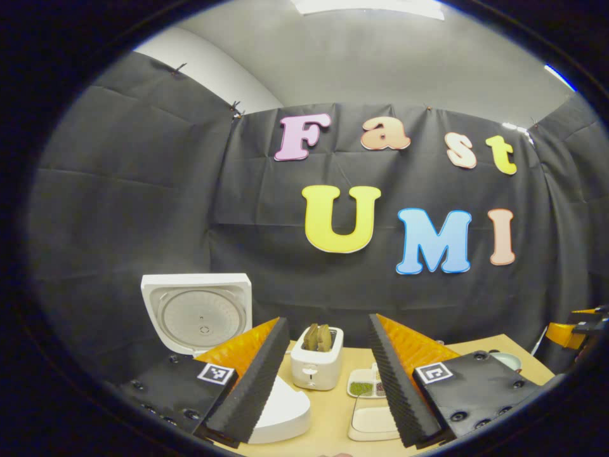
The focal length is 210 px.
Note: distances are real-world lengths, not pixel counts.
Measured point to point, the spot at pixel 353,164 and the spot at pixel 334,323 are 88.5cm apart.
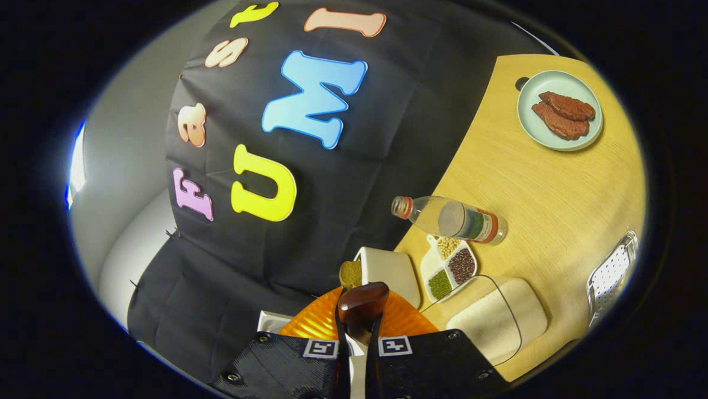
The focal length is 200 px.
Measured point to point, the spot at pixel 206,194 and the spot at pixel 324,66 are 83.5cm apart.
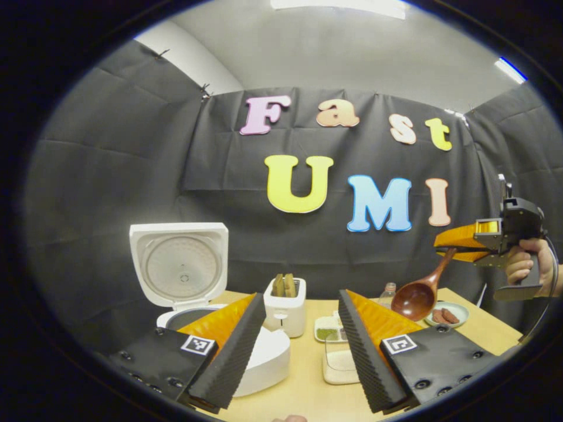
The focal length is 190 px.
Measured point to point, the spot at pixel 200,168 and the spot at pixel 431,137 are 151.9cm apart.
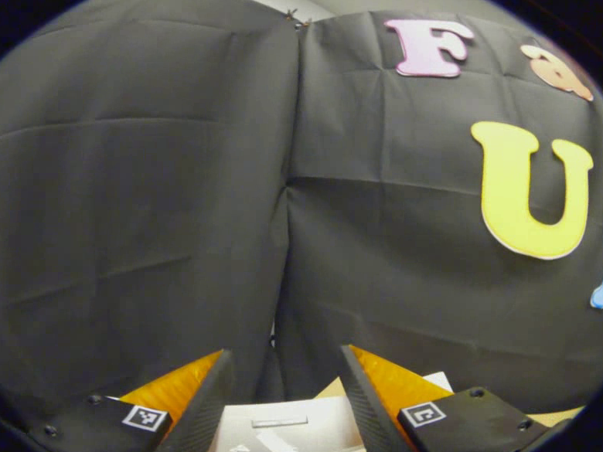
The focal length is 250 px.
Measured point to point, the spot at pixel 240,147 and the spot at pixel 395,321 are 71.0cm apart.
